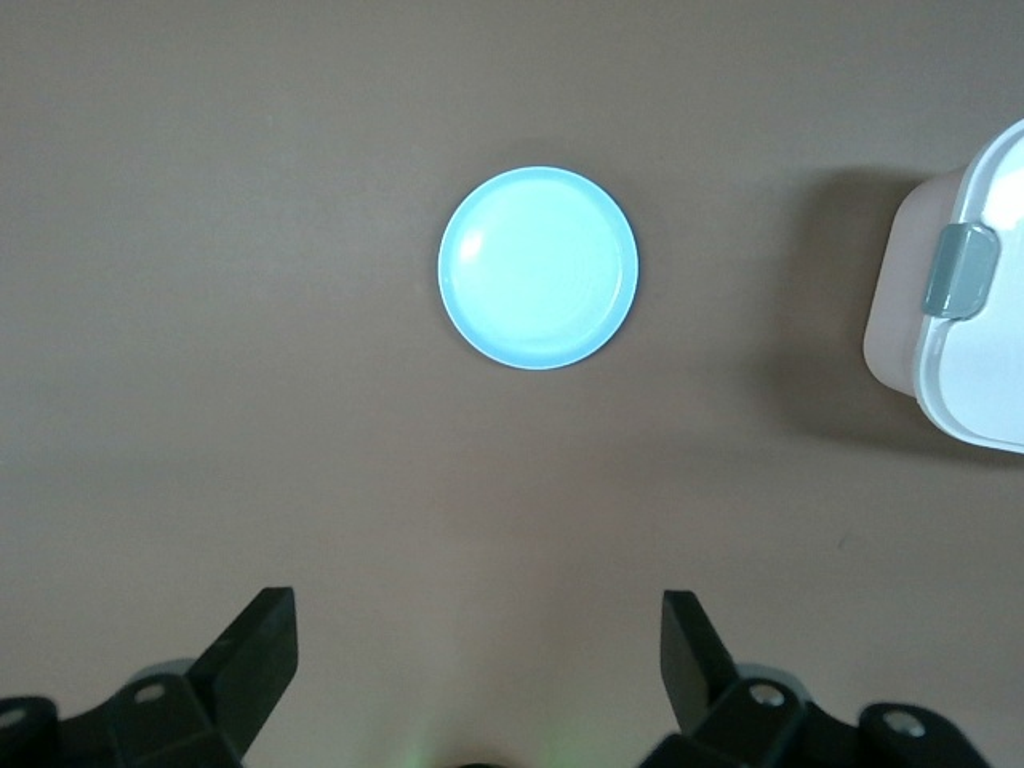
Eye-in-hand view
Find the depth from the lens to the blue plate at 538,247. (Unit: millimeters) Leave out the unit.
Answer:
586
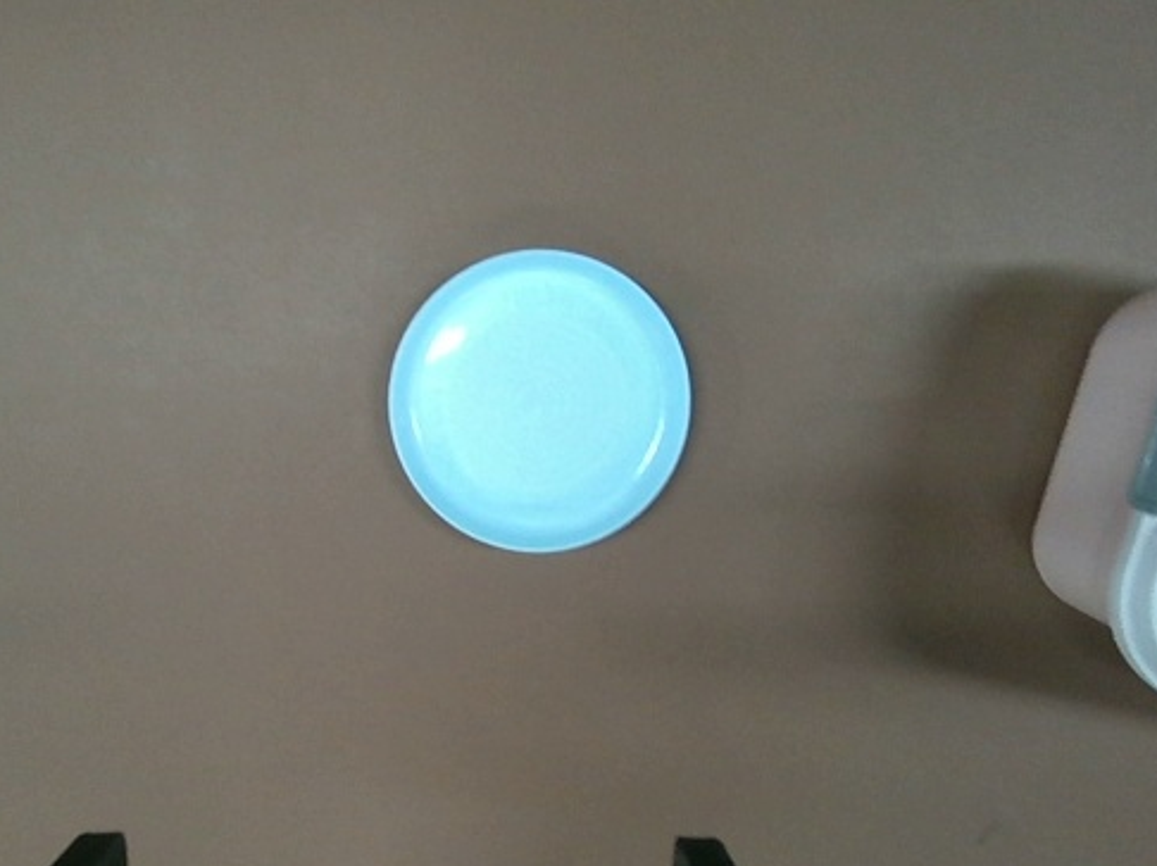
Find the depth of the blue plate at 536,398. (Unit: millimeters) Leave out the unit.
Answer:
585
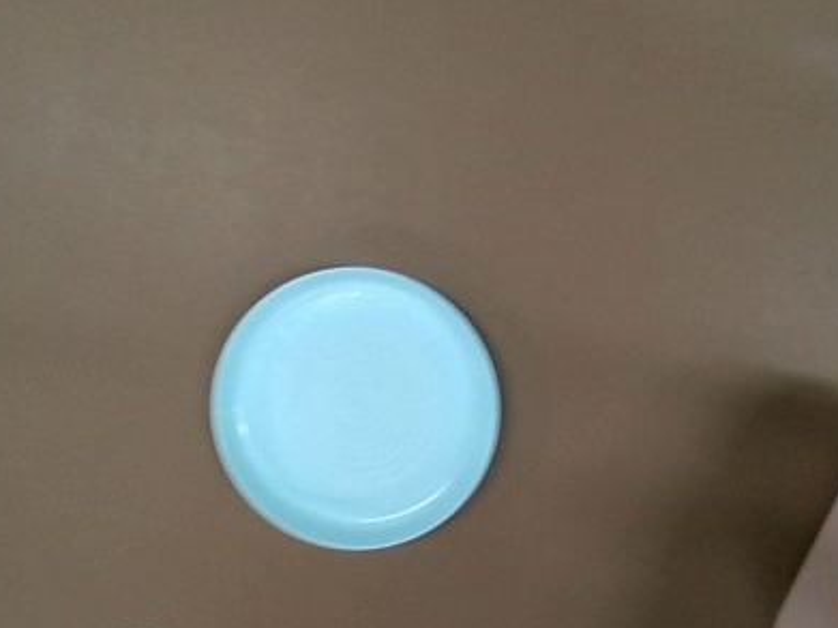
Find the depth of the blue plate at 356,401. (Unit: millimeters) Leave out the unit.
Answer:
553
